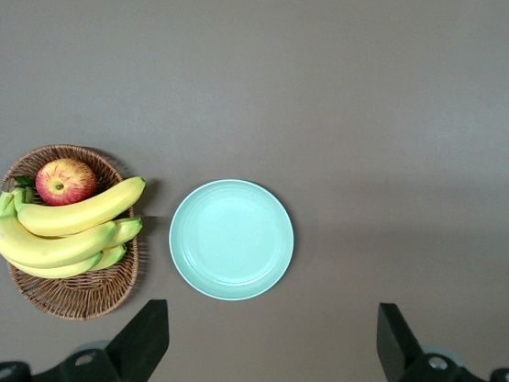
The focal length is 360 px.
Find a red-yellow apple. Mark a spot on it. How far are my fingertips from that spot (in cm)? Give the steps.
Where the fingertips would meet: pixel (274, 323), depth: about 16.4 cm
Red-yellow apple: pixel (66, 181), depth: about 50.2 cm
Ahead = object depth - fingertip depth = 50.2 - 16.4 = 33.8 cm
Right of the fingertips: about -31.7 cm
Down from the fingertips: about -7.3 cm
Total distance = sqrt(ahead^2 + right^2 + down^2) = sqrt(33.8^2 + (-31.7)^2 + (-7.3)^2) = 46.9 cm
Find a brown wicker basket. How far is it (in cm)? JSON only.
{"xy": [73, 297], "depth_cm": 57.8}
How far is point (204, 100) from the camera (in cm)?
56.4
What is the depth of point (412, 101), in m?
0.57
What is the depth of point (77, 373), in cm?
9.8
